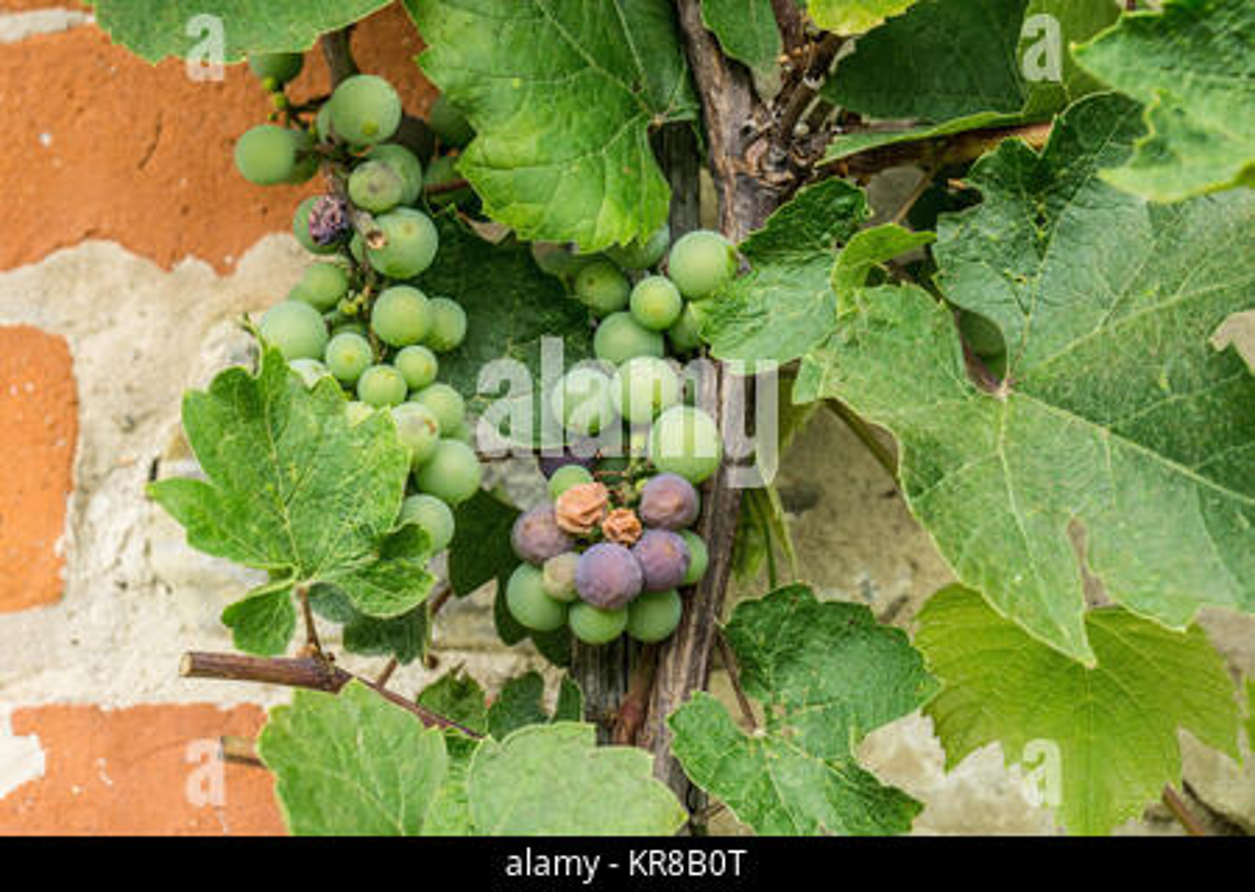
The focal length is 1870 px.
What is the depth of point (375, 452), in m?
0.40
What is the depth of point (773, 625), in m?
0.43
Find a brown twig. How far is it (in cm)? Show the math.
Location: (299, 678)
Endpoints: (185, 656), (478, 734)
Size in pixels = √((478 - 185)² + (734 - 656)²) = 303 px
Physical size ≈ 6.4 cm
Depth = focal length · physical size / size in pixels = 1870 · 6.4 / 303 = 39.5 cm
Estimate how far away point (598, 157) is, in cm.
42.2
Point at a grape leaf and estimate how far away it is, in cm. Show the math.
Location: (1077, 703)
Endpoints: (916, 645), (1236, 742)
Size in pixels = √((1236 - 916)² + (742 - 645)²) = 334 px
Physical size ≈ 8.0 cm
Depth = focal length · physical size / size in pixels = 1870 · 8.0 / 334 = 44.8 cm
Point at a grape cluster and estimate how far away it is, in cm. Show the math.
Location: (369, 271)
Endpoints: (297, 54), (442, 544)
Size in pixels = √((442 - 297)² + (544 - 54)²) = 511 px
Physical size ≈ 11.5 cm
Depth = focal length · physical size / size in pixels = 1870 · 11.5 / 511 = 42.1 cm
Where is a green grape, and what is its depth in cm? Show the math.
Location: (684, 444)
Endpoints: (659, 416), (712, 472)
Size in pixels = √((712 - 659)² + (472 - 416)²) = 77 px
Physical size ≈ 1.7 cm
Depth = focal length · physical size / size in pixels = 1870 · 1.7 / 77 = 41.3 cm
